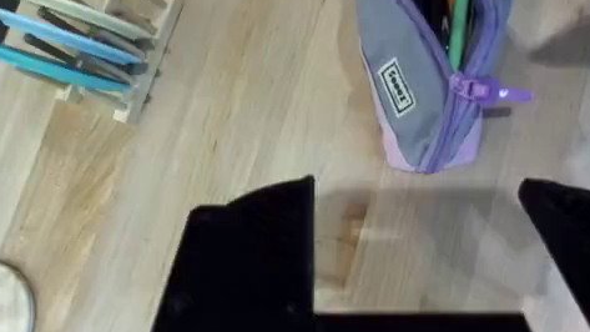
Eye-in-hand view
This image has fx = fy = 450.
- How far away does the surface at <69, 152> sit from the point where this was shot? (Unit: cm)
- 44 centimeters
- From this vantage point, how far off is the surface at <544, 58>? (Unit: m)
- 0.36 meters
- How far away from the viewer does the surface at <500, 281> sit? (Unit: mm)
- 340 millimeters
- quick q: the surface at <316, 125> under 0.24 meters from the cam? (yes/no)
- no
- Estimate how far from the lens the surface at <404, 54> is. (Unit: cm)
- 31 centimeters
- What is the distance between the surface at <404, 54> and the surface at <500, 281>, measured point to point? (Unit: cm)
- 19 centimeters
